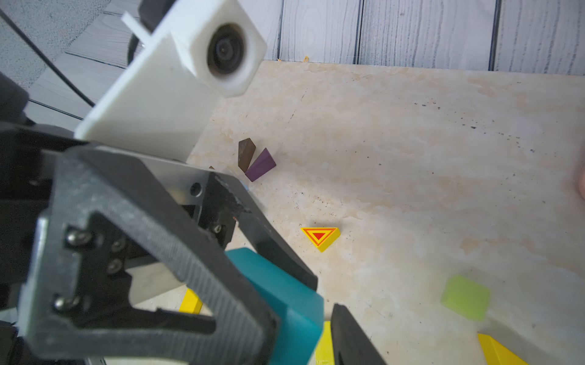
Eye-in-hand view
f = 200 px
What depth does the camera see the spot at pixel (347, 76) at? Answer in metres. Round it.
Somewhere near 0.43 metres.

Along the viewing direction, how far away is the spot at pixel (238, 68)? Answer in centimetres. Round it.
Looks like 9 centimetres.

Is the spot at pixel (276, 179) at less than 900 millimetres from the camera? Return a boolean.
true

